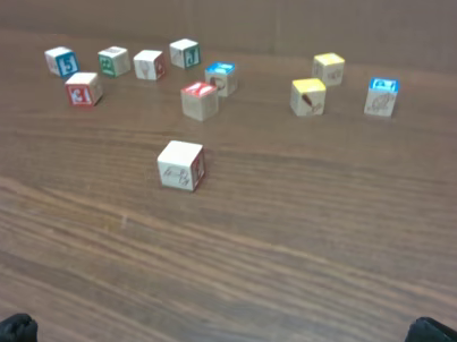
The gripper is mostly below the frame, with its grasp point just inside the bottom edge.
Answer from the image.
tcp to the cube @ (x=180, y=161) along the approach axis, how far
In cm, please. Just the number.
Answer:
21.8
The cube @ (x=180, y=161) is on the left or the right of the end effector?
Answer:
left
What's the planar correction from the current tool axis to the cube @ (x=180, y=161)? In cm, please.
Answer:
left 4.3, down 2.6
